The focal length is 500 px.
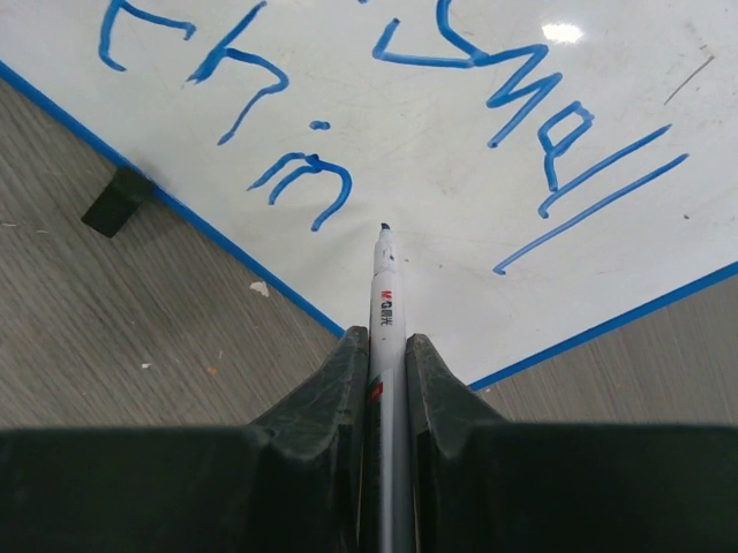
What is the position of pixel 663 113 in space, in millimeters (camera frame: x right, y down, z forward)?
(99, -55, 160)

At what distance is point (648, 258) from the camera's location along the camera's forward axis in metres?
0.20

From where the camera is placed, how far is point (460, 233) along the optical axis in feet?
0.67

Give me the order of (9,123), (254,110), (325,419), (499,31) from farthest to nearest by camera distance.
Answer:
1. (9,123)
2. (254,110)
3. (499,31)
4. (325,419)

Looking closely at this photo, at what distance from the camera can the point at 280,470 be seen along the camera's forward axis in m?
0.04

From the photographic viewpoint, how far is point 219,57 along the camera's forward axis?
0.564ft

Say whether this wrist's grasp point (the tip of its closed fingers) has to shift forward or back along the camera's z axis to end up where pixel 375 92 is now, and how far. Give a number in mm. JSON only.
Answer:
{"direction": "forward", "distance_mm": 23}

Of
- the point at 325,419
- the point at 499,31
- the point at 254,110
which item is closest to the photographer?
the point at 325,419

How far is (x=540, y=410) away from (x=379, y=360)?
28.0cm

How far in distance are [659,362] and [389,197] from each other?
365 millimetres

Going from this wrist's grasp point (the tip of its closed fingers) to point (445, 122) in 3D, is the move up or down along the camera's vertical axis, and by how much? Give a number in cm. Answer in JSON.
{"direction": "up", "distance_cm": 7.4}

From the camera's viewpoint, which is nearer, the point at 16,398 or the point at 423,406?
the point at 423,406

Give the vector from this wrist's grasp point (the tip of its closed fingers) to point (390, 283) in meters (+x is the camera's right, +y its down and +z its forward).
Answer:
(0.001, -0.018, 0.001)

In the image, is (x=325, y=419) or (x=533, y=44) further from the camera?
(x=533, y=44)

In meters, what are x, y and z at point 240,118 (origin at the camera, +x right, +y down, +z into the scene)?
(-0.047, -0.058, 0.185)

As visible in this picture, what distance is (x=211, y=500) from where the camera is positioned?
33 millimetres

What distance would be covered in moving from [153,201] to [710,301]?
50.7 cm

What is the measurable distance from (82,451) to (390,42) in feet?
0.51

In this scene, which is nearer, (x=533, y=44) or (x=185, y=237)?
(x=533, y=44)

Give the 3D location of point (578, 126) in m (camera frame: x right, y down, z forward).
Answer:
(0.072, -0.052, 0.167)

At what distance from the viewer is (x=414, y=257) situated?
0.702 ft

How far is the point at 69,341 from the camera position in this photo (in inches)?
8.56

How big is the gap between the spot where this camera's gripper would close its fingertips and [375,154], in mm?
75

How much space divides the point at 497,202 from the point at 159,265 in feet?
0.50

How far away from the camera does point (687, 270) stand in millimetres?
197

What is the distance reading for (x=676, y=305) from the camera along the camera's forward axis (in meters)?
0.45
